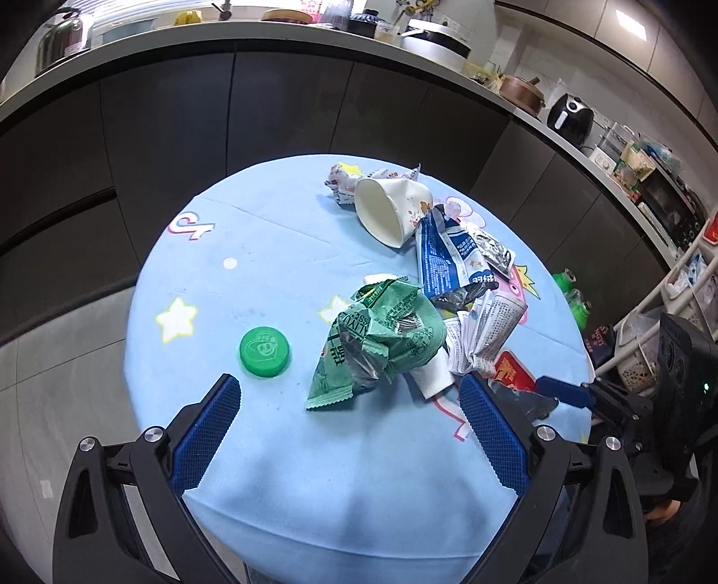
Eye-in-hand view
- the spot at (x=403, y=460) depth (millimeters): 167
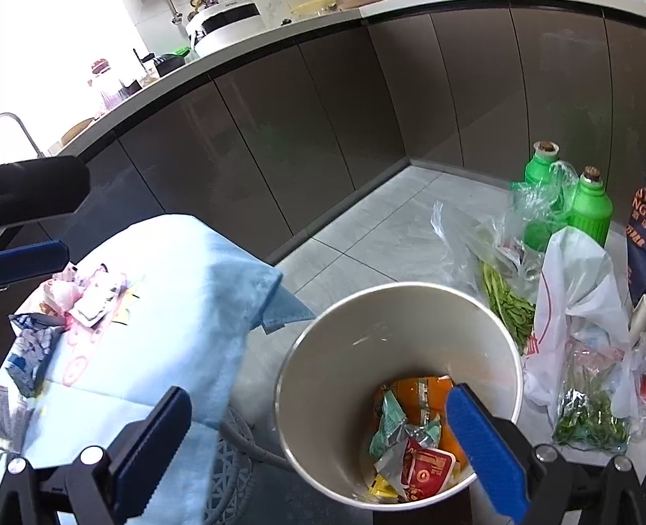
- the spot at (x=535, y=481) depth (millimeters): 51
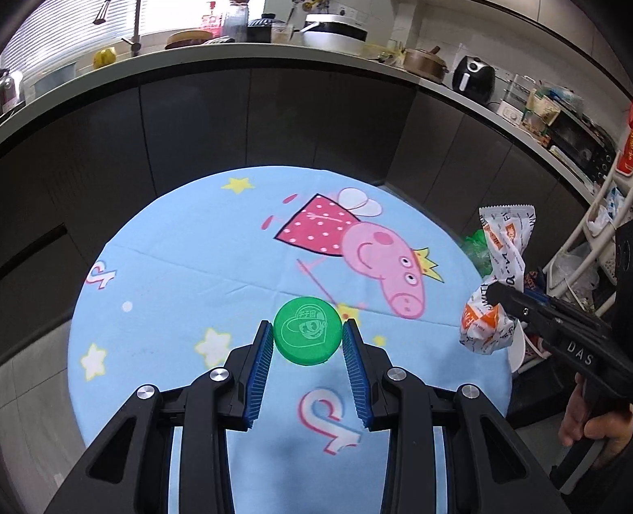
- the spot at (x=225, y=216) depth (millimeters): 324
